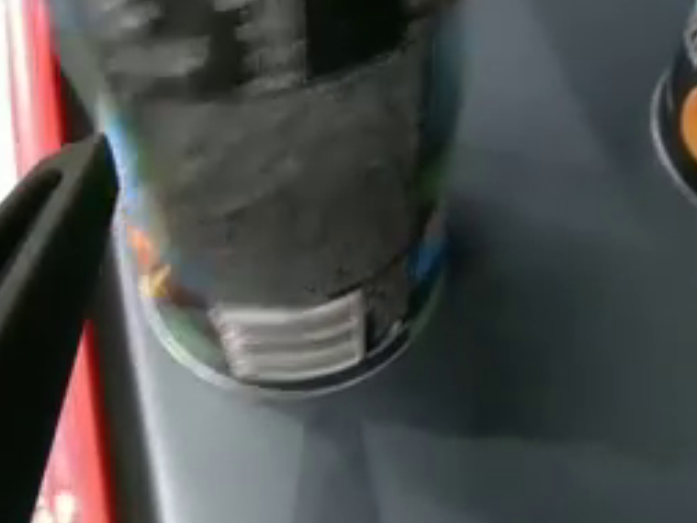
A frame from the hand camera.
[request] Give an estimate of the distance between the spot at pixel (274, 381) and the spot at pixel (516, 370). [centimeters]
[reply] They're about 5 centimeters apart.
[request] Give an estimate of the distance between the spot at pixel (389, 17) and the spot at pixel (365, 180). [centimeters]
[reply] They're about 3 centimeters apart.
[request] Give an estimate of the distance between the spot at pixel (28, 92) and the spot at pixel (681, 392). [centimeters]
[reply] They're about 18 centimeters apart.
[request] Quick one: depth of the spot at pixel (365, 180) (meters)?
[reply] The camera is 0.14 meters from the spot at pixel (365, 180).
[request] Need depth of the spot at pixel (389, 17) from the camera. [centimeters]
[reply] Estimated at 12 centimeters.
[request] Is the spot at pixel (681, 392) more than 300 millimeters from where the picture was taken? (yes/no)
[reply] No
